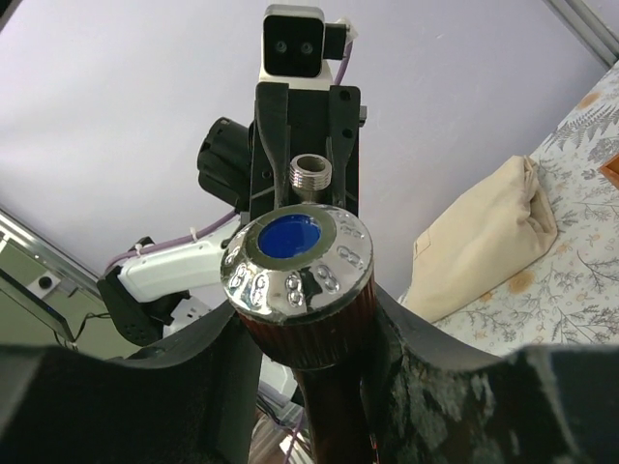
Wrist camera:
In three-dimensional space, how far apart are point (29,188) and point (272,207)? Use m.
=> 0.762
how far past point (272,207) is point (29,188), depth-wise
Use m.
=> 0.522
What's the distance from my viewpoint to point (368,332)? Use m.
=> 0.102
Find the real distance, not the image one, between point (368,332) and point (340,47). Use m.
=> 0.227
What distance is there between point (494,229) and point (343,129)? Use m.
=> 0.364
